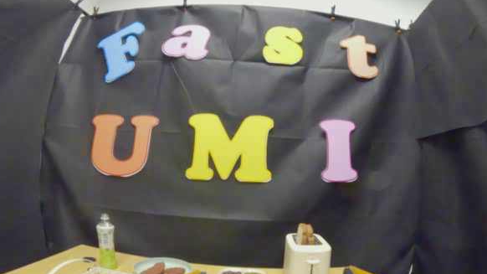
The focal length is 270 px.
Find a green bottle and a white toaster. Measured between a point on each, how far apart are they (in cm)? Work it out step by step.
Green bottle: pixel (106, 241), depth ≈ 72.7 cm
White toaster: pixel (307, 261), depth ≈ 73.2 cm
Gap in the image plane ≈ 64.7 cm
Depth gap = 73.2 - 72.7 = 0.5 cm
Straight-line distance = √(gap in the image plane² + depth gap²) = √(64.7² + 0.5²) = 64.7 cm
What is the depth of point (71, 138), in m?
0.95
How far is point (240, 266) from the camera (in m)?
1.03
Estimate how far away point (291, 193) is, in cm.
109.5
